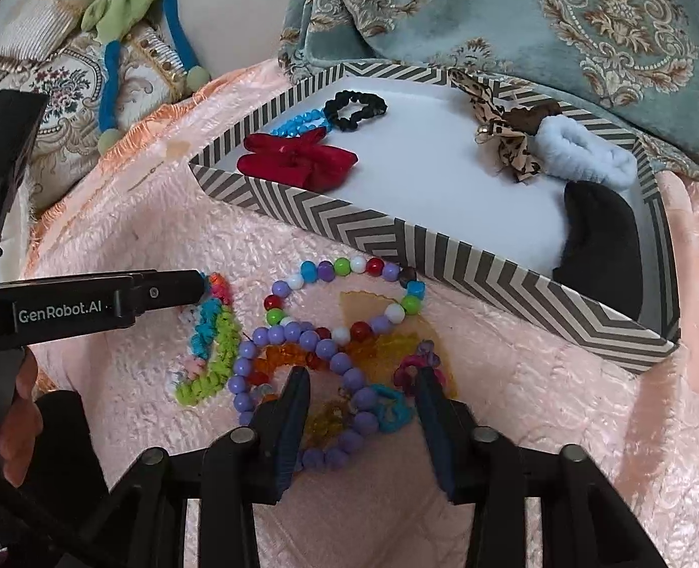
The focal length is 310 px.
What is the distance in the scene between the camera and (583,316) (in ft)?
0.338

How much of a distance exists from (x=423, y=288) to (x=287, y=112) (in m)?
0.232

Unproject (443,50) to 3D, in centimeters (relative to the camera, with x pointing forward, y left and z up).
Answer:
(29.4, -11.5, 29.4)

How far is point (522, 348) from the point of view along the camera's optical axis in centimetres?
12.6

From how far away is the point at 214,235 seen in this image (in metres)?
0.201

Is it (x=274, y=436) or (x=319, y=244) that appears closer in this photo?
(x=274, y=436)

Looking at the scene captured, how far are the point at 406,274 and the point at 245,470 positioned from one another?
4.66 inches

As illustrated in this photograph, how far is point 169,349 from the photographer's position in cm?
15.1

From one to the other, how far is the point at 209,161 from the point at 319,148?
96 millimetres

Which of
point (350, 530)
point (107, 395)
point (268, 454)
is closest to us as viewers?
point (268, 454)

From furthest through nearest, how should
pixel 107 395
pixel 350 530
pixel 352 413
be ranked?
pixel 107 395 → pixel 352 413 → pixel 350 530

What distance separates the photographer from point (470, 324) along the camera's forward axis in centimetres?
13.8

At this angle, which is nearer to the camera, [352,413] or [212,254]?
[352,413]

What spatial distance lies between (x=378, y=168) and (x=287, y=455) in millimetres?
197

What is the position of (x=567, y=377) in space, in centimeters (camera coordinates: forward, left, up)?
(11.2, -10.0, -4.2)

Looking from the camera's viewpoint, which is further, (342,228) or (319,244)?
(319,244)

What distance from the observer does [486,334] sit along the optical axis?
13.3 centimetres

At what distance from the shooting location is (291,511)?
9.7 cm

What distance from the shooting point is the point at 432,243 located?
0.129m

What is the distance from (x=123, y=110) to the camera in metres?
0.469

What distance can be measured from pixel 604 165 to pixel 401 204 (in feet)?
0.487

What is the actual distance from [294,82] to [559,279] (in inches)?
16.23

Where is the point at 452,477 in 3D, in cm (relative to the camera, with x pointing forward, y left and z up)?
(6.0, -2.4, -4.5)
